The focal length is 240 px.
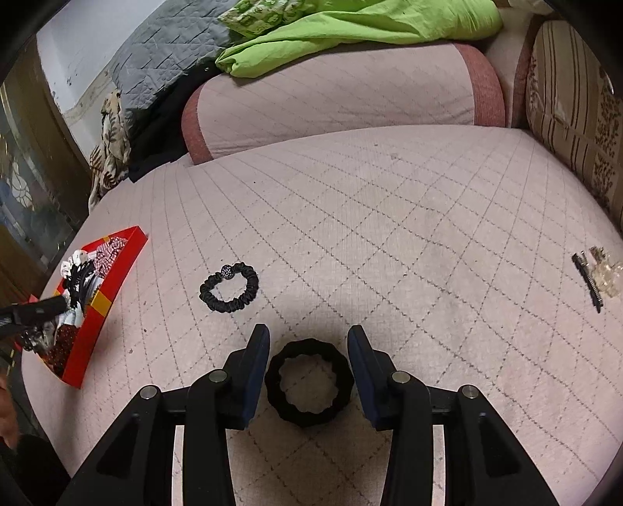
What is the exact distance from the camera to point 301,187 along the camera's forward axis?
0.291 m

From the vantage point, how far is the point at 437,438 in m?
0.096

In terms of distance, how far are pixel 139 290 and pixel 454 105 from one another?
62.5cm

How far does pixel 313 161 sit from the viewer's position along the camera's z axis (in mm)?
331

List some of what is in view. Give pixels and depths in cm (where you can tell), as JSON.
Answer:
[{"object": "quilted bed cover", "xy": [408, 233], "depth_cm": 19.9}, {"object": "thinner black scrunchie", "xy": [229, 287], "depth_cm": 21.6}, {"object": "thick black hair tie", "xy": [309, 382]}]

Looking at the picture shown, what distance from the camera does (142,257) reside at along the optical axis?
293mm

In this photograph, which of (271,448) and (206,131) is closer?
(271,448)

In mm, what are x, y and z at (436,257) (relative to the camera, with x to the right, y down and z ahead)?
(104, -9, 175)

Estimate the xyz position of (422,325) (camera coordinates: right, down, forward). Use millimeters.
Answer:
(77, 38, 145)

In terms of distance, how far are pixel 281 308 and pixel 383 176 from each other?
0.196 meters

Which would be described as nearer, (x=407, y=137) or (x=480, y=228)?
(x=480, y=228)

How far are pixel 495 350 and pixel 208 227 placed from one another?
0.324 m

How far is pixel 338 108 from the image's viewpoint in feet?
1.308

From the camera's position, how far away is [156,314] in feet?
0.705

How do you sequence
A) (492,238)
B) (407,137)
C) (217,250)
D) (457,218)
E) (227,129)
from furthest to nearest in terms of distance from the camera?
(227,129)
(407,137)
(217,250)
(457,218)
(492,238)

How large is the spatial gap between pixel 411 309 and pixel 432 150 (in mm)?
263

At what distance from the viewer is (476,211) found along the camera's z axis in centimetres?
19.2

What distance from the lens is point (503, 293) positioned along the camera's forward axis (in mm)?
136
